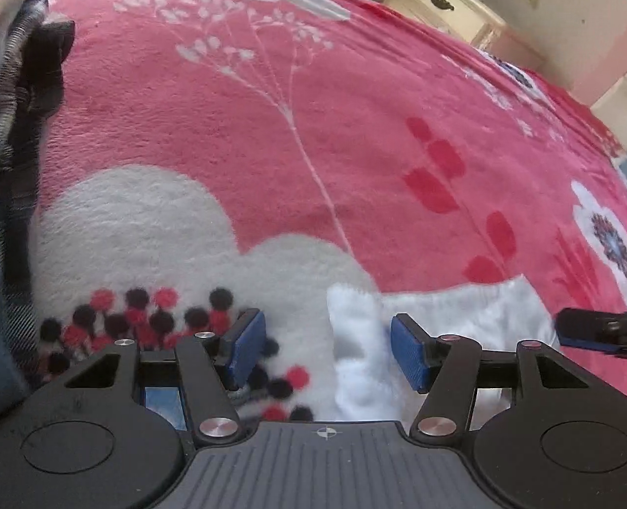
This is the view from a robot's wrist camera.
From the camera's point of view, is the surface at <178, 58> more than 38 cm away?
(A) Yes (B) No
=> (B) No
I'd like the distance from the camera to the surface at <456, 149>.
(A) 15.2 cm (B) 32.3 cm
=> (B) 32.3 cm
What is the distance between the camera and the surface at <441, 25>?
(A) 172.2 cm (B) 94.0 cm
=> (B) 94.0 cm
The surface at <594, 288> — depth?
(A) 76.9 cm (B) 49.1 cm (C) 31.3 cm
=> (C) 31.3 cm
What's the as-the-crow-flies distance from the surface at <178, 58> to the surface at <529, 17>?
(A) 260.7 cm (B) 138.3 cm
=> (B) 138.3 cm
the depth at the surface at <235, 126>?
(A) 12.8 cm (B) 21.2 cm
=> (B) 21.2 cm
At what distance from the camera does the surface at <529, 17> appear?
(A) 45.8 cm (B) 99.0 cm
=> (B) 99.0 cm
